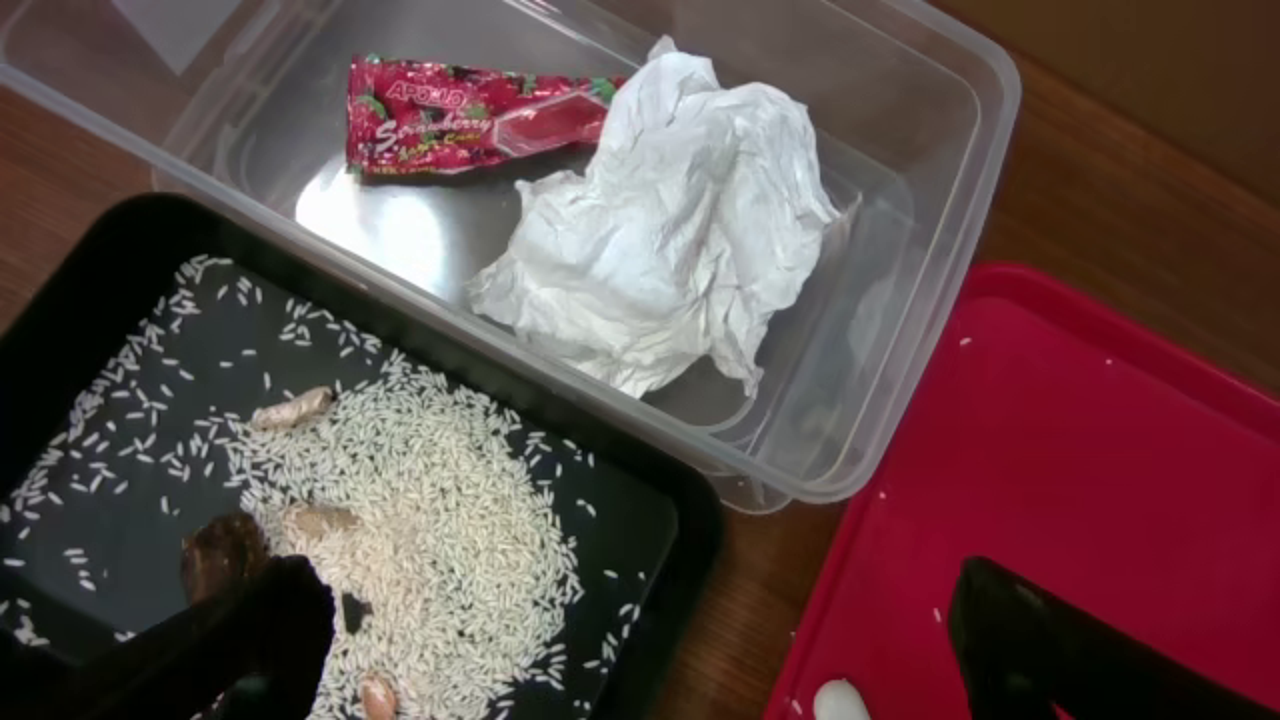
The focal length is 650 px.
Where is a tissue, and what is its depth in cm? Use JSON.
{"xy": [647, 273], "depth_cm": 26.6}
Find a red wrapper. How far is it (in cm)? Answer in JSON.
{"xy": [443, 119], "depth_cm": 30.3}
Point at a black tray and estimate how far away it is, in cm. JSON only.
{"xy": [651, 539], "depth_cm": 28.6}
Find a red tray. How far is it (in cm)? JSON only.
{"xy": [1083, 467], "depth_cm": 31.9}
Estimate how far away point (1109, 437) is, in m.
0.324
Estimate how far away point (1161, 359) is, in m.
0.326
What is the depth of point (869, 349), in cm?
30.4
